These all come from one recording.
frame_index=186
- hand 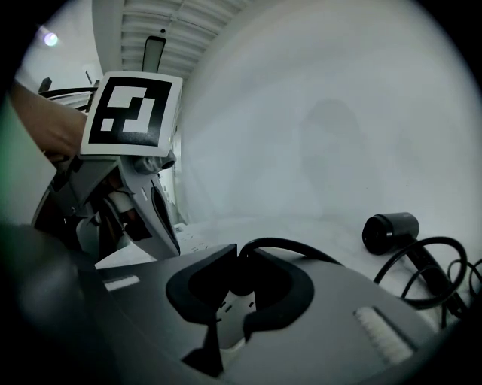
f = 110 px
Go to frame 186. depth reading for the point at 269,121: 42.1 cm
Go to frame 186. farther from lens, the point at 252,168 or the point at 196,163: the point at 196,163
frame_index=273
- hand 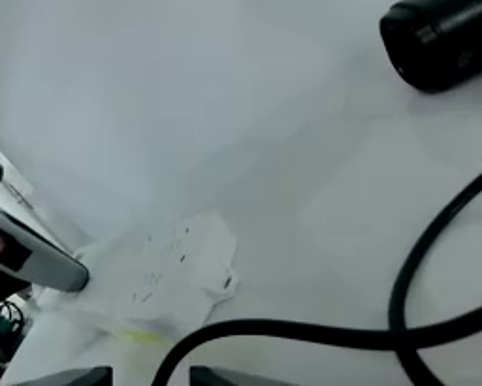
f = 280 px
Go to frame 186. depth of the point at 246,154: 54.7 cm
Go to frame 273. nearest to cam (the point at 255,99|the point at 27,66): the point at 255,99
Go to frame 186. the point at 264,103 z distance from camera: 42.2 cm
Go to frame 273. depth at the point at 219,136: 56.3 cm
